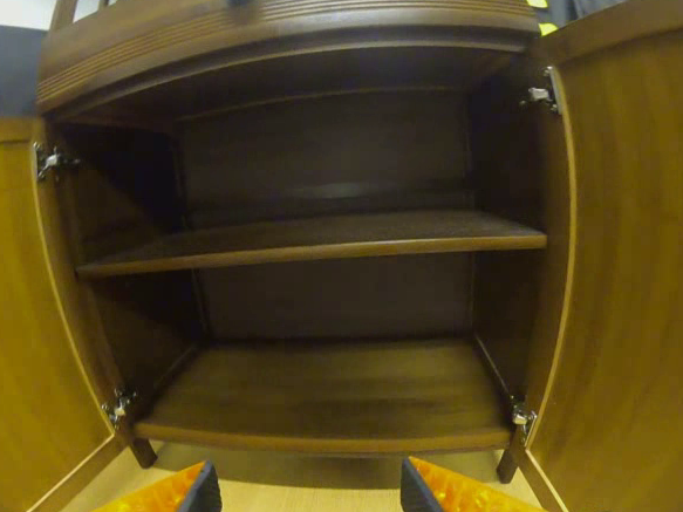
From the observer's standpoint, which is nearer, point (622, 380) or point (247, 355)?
point (622, 380)

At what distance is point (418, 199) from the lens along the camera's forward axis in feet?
2.061

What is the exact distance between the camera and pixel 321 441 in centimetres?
41.1

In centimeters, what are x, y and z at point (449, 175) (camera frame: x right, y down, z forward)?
(18.6, -16.0, 61.5)

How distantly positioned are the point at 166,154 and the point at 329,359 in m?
0.526

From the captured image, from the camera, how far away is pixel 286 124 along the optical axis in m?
0.617

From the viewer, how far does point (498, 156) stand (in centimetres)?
45.2

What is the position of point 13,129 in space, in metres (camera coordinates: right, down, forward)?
(-0.348, -0.177, 0.269)

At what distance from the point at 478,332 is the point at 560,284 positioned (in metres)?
0.349

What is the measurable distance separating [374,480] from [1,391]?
482mm

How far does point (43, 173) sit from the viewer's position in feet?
1.053

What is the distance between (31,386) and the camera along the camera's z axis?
10.44 inches

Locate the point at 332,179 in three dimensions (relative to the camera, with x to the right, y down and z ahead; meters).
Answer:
(-0.014, -0.149, 0.632)

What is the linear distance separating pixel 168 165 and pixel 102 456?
22.12 inches

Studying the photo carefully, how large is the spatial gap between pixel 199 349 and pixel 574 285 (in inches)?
26.18

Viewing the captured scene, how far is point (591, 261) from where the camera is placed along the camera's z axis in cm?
26.0

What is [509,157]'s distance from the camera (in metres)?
0.411

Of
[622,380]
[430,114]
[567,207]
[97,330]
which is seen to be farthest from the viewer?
[430,114]

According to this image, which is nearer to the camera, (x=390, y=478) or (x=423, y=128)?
(x=390, y=478)

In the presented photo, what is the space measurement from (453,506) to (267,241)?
13.63 inches

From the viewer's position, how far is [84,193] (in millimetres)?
400

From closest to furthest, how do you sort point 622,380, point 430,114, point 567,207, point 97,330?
point 622,380, point 567,207, point 97,330, point 430,114

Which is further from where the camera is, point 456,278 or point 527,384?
point 456,278
